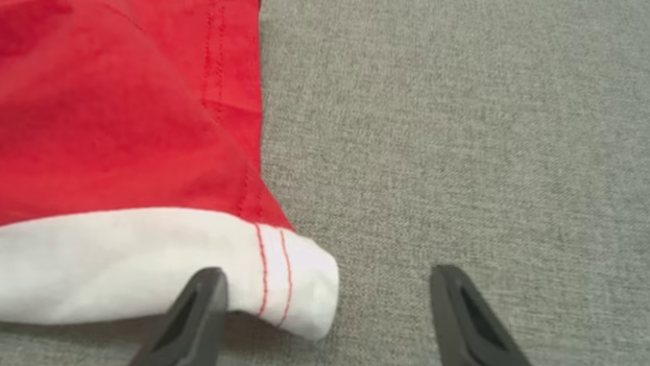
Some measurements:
distance from camera to the surface at column 217, row 73 = 17.0 cm
the surface at column 602, row 184 depth estimate = 16.0 cm
the surface at column 45, row 132 range from camera = 12.4 cm
the surface at column 181, row 78/the surface at column 59, row 192 farther from lens = the surface at column 181, row 78
the surface at column 465, row 250 z-depth = 14.0 cm
d(the surface at column 45, row 132, the surface at column 59, row 192) = 1.7 cm
